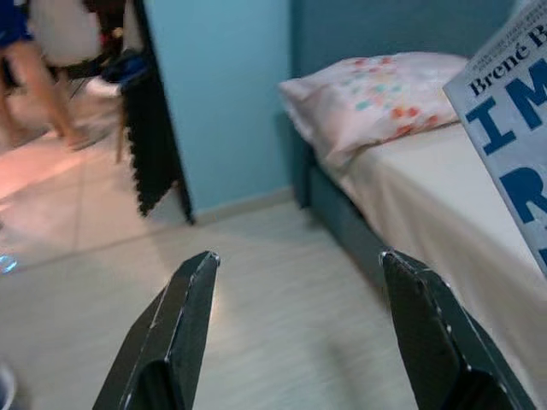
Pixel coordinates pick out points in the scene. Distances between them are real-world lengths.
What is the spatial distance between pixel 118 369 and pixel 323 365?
929 mm

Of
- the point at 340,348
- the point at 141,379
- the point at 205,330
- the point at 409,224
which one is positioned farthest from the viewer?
the point at 340,348

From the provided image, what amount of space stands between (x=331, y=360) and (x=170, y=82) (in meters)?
0.90

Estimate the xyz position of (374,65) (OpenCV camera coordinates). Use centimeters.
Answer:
(28.4, -39.9, 99.7)

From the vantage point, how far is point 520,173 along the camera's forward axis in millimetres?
242

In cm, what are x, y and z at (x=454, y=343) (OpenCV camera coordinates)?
(3.7, 2.9, 7.2)

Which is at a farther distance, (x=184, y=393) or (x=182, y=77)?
(x=182, y=77)

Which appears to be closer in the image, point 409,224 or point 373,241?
point 409,224

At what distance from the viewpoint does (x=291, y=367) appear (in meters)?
0.90

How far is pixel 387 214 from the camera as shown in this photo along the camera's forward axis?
2.851ft

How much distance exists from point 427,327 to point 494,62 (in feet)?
0.79

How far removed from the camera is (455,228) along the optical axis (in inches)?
27.32

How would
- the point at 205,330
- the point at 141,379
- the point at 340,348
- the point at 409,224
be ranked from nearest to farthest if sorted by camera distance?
the point at 141,379 → the point at 205,330 → the point at 409,224 → the point at 340,348

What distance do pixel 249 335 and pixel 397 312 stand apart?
0.94 metres

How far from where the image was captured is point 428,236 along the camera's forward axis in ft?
2.49

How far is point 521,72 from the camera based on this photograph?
0.756ft

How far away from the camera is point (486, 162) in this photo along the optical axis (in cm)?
26.2

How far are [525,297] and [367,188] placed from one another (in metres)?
0.44

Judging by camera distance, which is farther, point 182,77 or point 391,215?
point 182,77

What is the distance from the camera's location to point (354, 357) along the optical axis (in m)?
0.91

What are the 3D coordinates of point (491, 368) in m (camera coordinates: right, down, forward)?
(0.042, 0.032, 0.067)

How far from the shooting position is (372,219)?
0.93 m
